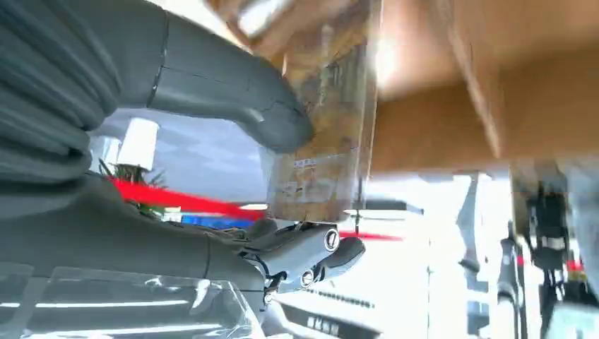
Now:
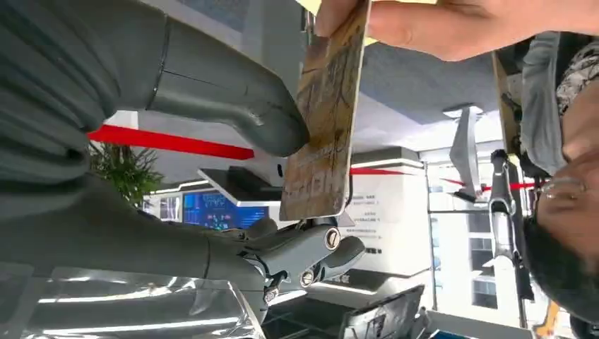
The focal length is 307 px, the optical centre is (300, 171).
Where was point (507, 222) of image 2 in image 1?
[512, 312]
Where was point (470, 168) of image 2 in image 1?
[475, 237]
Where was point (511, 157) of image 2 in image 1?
[519, 242]
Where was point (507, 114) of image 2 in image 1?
[517, 197]
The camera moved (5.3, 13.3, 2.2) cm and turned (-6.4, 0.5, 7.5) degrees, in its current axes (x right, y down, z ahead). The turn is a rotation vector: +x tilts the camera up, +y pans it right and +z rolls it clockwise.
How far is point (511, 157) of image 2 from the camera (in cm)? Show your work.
Match in image 1: (519, 242)
Lens distortion: small
With the camera's turn undone = (519, 242) rotated by (6.4, -0.5, -7.5) degrees = (517, 178)
Parallax in y = 178 − 157 = 21 px
Pixels from centre = 178 − 171 = 7 px
Depth = (focal length × move down − pixels from centre × move ahead) ÷ parallax = (307 × 13.3 − 7 × 2.2) ÷ 21 = (4083.1 − 15.4) ÷ 21 = 4067.7 ÷ 21 = 193.7 cm
